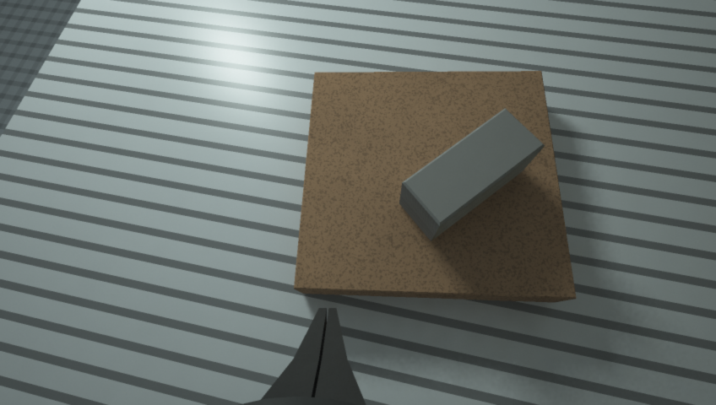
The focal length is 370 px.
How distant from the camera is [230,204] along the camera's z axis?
283 mm

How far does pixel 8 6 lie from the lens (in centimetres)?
149.1

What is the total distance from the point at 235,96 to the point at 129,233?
13.9cm

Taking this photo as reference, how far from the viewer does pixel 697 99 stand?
290 millimetres

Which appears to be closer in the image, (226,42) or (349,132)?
(349,132)

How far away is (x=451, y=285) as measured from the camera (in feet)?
0.732

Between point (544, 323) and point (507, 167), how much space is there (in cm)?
11.3

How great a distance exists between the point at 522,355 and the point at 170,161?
297mm

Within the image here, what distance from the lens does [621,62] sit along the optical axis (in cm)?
30.5

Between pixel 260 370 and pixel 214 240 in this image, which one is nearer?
pixel 260 370

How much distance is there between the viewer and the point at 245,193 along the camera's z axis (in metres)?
0.285

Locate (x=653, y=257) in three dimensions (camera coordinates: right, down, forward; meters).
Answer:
(0.203, 0.038, 0.252)

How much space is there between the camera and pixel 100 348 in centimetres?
25.3

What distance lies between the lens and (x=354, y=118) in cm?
26.6

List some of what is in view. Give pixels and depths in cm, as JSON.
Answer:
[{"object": "box", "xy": [390, 146], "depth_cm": 25.7}, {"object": "block", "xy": [468, 173], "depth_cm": 20.6}]

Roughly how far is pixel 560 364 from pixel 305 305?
0.170m

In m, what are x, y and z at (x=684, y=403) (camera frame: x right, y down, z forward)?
(0.198, 0.122, 0.222)

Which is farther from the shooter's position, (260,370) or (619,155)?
(619,155)
